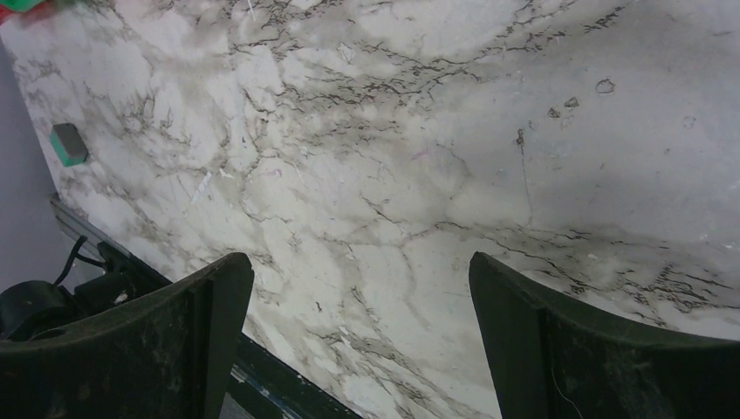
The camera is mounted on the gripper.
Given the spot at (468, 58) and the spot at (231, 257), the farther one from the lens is the spot at (468, 58).
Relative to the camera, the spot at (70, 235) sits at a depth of 66.0 cm.
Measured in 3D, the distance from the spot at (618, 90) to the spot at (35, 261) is 88.3 cm.
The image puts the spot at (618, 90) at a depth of 13.5 cm.
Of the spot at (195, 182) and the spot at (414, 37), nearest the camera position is the spot at (414, 37).
